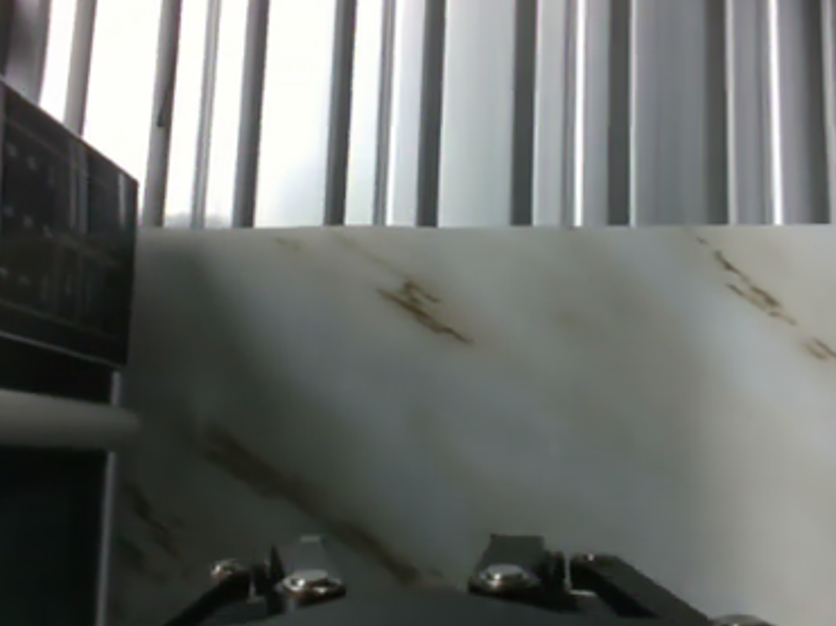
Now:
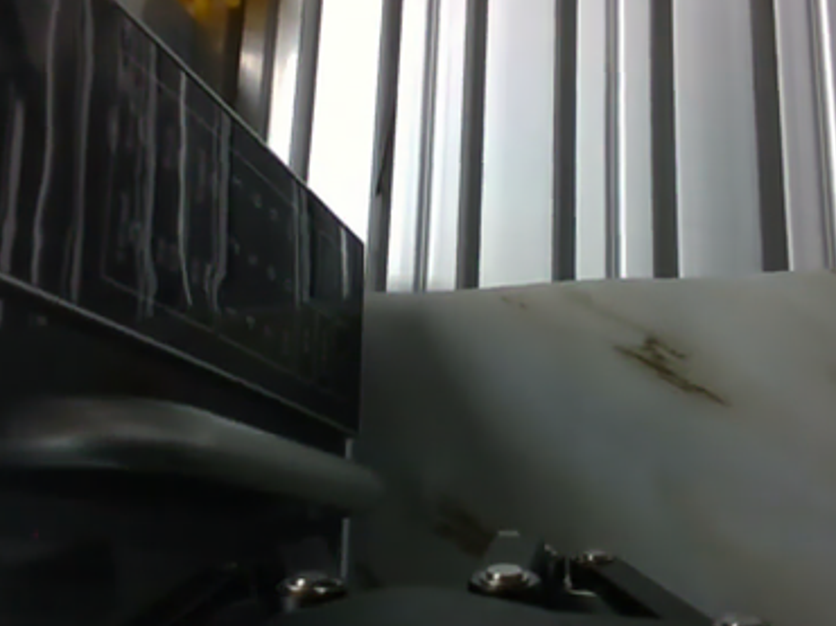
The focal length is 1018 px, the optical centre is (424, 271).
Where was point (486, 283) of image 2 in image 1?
[261, 221]
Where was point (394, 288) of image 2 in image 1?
[171, 222]
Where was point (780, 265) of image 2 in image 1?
[525, 217]
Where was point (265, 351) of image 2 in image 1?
[21, 298]
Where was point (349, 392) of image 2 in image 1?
[117, 327]
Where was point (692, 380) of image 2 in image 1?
[443, 321]
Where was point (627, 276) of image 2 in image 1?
[391, 222]
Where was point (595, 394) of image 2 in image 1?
[356, 332]
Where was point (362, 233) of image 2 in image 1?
[140, 171]
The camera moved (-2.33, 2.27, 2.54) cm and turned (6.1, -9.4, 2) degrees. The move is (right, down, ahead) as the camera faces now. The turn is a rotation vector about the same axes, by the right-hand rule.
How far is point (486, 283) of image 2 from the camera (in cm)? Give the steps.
In image 1: (261, 221)
Lens distortion: small
With the camera's turn undone = (261, 221) rotated by (-6.1, 9.4, -2) degrees = (430, 332)
Disparity in x = 430 - 486 = -56 px
Pixels from centre = 430 - 424 = 6 px
Depth = (focal length · move right - pixels from centre · move ahead) / disparity = (1018 · (-2.33) - 6 · 2.54) / (-56) = (-2371.94 - 15.24) / (-56) = -2387.18 / (-56) = 42.6 cm
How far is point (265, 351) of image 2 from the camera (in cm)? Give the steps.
In image 1: (21, 298)
Lens distortion: small
With the camera's turn undone = (21, 298) rotated by (-6.1, 9.4, -2) degrees = (204, 414)
Disparity in y = 414 - 351 = 63 px
Pixels from centre = 414 - 271 = 143 px
Depth = (focal length · move down - pixels from centre · move ahead) / disparity = (1018 · 2.27 - 143 · 2.54) / 63 = (2310.86 - 363.22) / 63 = 1947.64 / 63 = 30.9 cm
